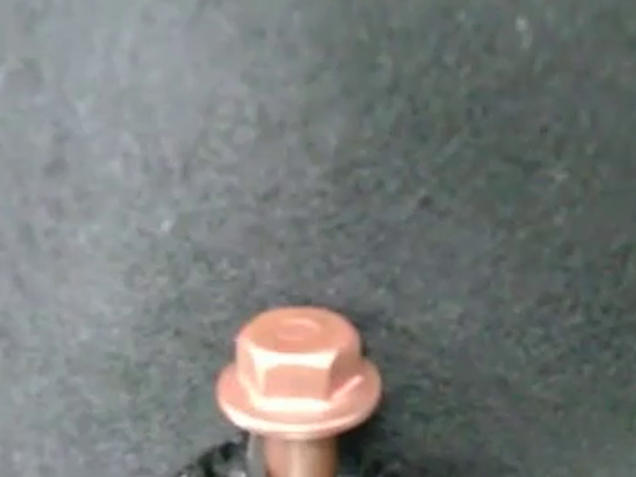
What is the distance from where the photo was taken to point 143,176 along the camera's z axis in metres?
0.123

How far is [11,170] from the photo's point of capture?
127 millimetres

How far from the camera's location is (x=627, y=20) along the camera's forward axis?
0.339 ft

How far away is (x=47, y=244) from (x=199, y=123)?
33 mm

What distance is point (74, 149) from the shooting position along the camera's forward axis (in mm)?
124

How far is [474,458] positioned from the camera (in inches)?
5.08

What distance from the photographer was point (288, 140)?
0.117 m

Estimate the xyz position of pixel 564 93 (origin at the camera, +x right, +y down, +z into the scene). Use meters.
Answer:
(0.032, -0.019, 0.108)

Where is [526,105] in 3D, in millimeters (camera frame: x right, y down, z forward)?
(28, -18, 109)

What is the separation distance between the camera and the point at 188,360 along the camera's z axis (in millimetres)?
133

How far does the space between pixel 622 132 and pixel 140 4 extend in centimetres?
6.7

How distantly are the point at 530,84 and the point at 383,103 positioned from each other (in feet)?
0.064

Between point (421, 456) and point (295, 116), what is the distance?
0.058 m

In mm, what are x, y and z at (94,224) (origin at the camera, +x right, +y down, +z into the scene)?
(-34, -2, 127)

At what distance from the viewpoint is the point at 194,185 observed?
0.122 metres

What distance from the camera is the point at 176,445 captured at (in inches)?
5.45

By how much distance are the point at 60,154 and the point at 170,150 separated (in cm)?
1.7

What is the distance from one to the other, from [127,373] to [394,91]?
2.51 inches
